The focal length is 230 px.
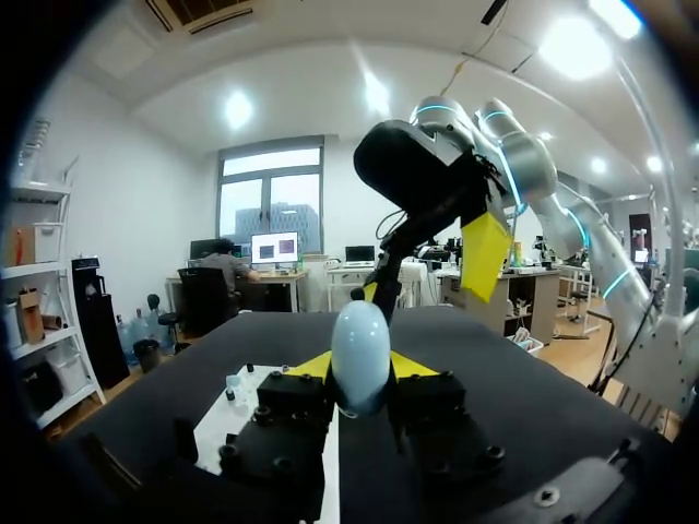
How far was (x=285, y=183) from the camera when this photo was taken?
9.192ft

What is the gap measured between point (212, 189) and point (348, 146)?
202.0cm

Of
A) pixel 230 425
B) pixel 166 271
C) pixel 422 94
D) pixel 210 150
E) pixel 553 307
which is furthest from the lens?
pixel 210 150

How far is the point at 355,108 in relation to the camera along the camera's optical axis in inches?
80.28

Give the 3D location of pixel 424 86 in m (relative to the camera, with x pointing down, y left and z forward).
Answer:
(-1.707, -0.611, 1.618)

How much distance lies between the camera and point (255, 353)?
1.258 ft

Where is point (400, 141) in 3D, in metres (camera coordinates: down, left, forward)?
(-0.099, -0.032, 0.160)

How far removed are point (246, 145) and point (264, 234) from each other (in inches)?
58.47

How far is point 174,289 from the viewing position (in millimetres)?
1955

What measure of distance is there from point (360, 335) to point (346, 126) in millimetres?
2893

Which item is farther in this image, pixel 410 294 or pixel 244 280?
pixel 244 280

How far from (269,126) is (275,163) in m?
0.625

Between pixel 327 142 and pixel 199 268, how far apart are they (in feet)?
7.215

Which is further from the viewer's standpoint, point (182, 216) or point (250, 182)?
point (250, 182)

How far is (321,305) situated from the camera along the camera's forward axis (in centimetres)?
265.2

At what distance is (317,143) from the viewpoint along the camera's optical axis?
2.651 meters

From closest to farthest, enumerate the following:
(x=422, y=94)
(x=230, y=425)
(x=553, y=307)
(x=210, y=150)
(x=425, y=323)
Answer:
(x=230, y=425) → (x=425, y=323) → (x=553, y=307) → (x=422, y=94) → (x=210, y=150)

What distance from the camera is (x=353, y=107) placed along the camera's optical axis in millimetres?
2017

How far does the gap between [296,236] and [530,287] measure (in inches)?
86.92

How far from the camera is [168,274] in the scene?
6.331ft

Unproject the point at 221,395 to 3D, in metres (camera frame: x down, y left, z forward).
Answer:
(0.170, 0.183, 0.227)

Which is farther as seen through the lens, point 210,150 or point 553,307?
point 210,150

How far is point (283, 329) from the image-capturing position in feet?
1.751
